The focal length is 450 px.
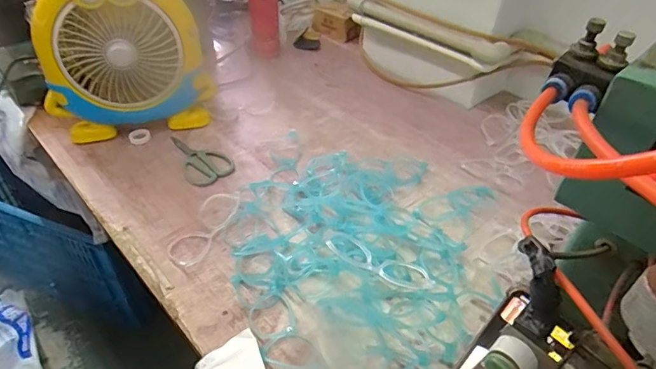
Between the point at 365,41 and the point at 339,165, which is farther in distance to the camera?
the point at 365,41

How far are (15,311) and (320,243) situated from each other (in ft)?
3.106

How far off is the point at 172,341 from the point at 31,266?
1.564ft

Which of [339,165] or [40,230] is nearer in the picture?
[339,165]

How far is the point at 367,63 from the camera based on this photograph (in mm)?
1065

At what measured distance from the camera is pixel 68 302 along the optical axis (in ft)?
4.301

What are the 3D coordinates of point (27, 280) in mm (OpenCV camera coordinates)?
(-913, 291, 1374)

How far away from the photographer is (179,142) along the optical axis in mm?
812

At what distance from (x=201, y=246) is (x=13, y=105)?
0.522 meters

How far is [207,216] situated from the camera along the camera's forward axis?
668 mm

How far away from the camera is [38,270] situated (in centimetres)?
133.8

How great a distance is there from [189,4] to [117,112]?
32.8cm

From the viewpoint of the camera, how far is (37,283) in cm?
136.4

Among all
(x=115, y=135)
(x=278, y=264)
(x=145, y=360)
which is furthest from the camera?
(x=145, y=360)

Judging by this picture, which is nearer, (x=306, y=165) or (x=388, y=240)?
(x=388, y=240)

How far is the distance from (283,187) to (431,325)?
1.011ft

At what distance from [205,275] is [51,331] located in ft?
3.341

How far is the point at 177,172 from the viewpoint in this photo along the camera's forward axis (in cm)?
75.8

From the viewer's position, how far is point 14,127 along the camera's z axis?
0.844 m

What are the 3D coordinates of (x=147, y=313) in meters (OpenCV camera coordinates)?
(-0.504, 0.359, 1.260)

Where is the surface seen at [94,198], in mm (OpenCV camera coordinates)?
(-358, 22, 693)

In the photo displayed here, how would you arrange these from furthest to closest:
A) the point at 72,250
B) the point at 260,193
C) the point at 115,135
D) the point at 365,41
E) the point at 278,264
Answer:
the point at 72,250
the point at 365,41
the point at 115,135
the point at 260,193
the point at 278,264

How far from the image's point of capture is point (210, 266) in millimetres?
602
